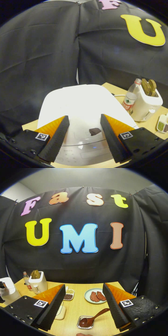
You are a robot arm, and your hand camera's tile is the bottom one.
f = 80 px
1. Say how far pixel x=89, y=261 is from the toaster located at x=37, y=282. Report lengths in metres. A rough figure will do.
That's roughly 0.50m.
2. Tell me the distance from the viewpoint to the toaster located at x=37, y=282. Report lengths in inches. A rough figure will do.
About 17in.
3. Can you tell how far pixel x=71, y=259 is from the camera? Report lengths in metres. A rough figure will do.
Somewhere near 0.68m.
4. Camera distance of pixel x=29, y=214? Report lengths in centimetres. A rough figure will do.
I'd estimate 58cm.
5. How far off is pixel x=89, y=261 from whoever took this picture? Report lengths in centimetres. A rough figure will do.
Approximately 69cm.
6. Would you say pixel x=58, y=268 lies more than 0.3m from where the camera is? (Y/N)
Y
